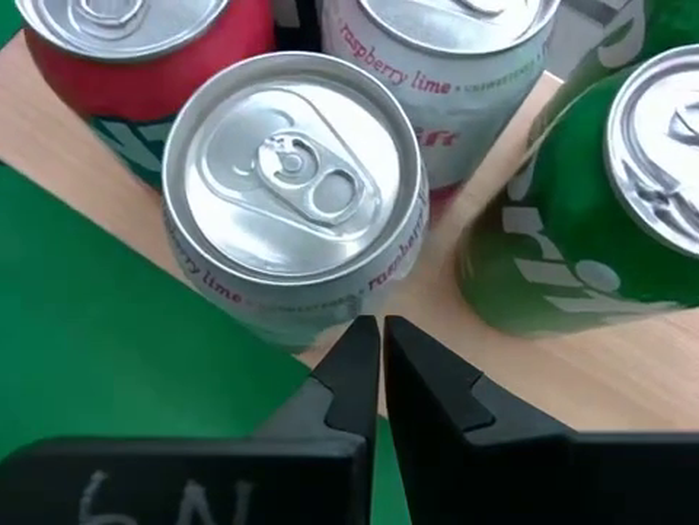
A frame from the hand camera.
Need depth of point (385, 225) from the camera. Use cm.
9.6
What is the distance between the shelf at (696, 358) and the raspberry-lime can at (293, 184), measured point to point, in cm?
21.6
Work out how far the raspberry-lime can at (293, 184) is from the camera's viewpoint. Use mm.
97
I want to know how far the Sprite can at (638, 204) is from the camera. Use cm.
10.0
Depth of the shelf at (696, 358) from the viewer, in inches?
8.5
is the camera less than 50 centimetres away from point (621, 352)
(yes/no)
Yes.
